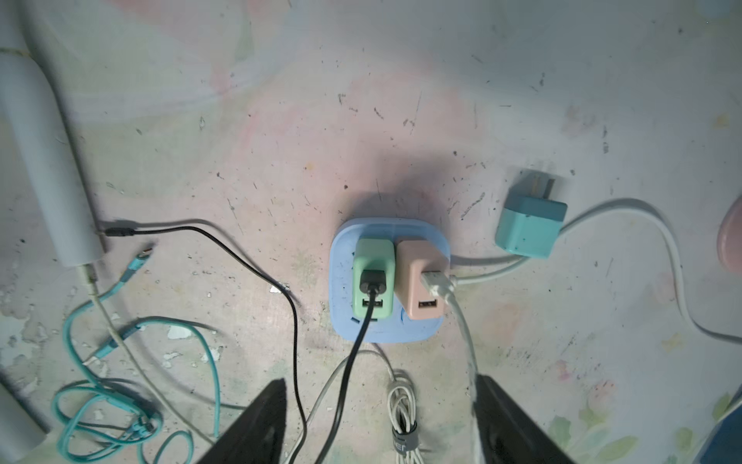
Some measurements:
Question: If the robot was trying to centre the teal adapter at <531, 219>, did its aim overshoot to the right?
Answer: no

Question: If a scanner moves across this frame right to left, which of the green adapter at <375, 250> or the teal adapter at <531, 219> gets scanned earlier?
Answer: the teal adapter

